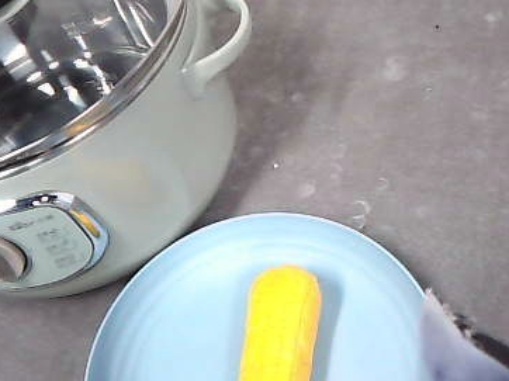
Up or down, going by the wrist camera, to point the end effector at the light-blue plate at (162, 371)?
Down, in the image.
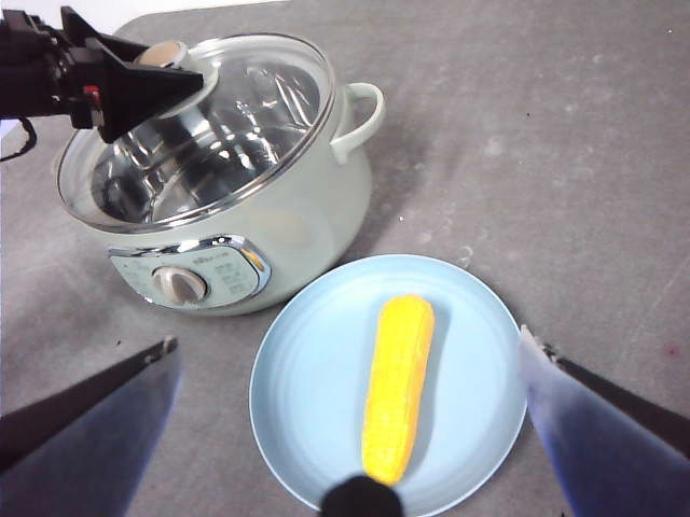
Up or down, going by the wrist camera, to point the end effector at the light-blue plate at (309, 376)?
Down, in the image.
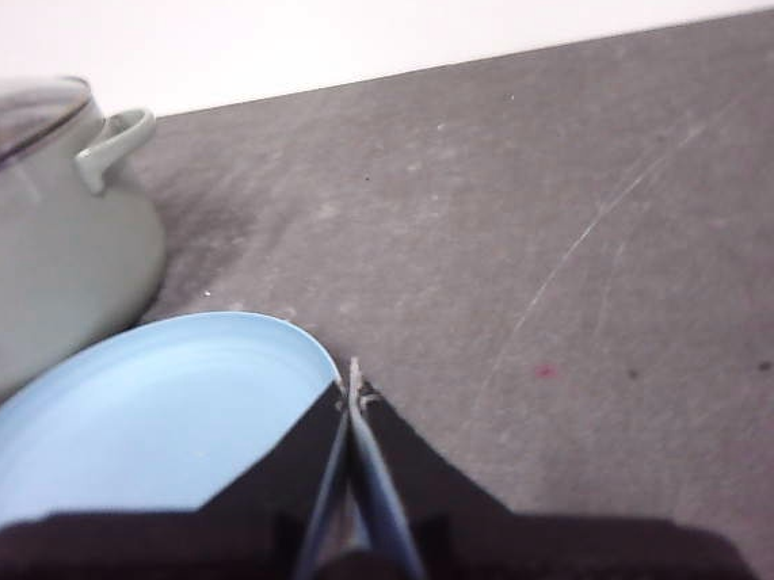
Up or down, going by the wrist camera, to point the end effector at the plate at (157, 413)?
Down, in the image.
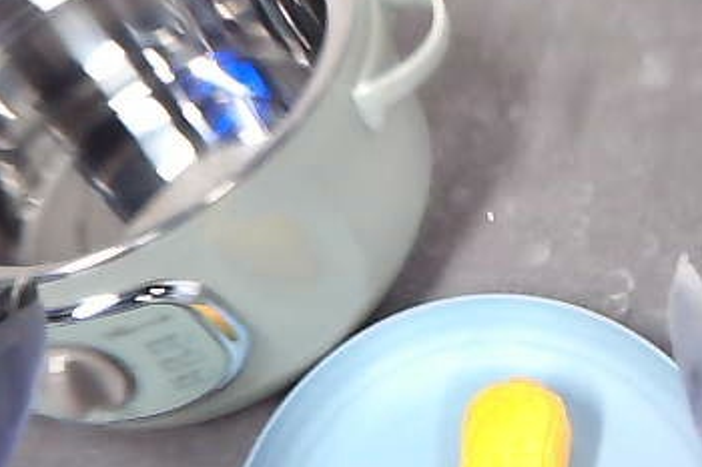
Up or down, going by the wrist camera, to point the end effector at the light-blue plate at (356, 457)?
Down, in the image.
